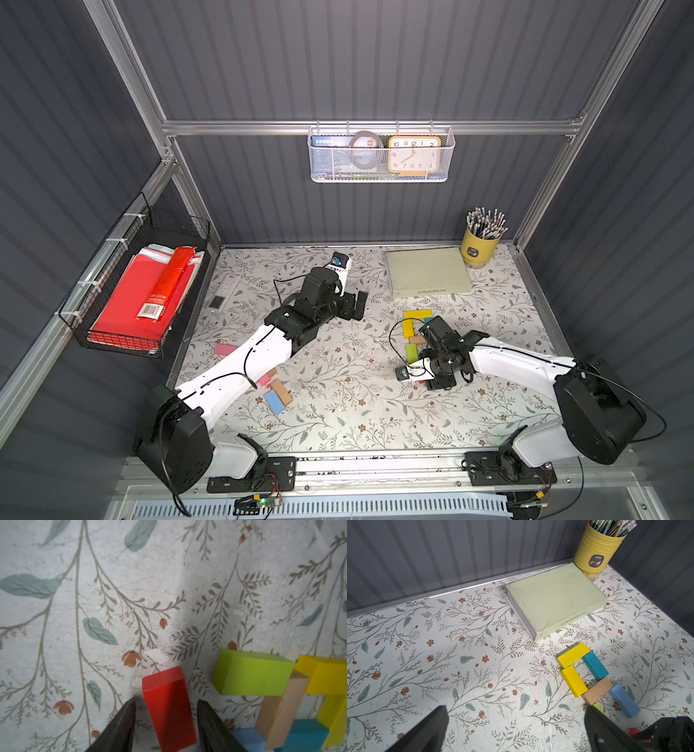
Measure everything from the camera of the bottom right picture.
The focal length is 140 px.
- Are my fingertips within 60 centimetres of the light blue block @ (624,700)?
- Yes.
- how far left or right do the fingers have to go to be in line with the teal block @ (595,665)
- Right by 19.4 centimetres.
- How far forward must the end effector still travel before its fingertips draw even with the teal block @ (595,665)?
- 21.4 centimetres.
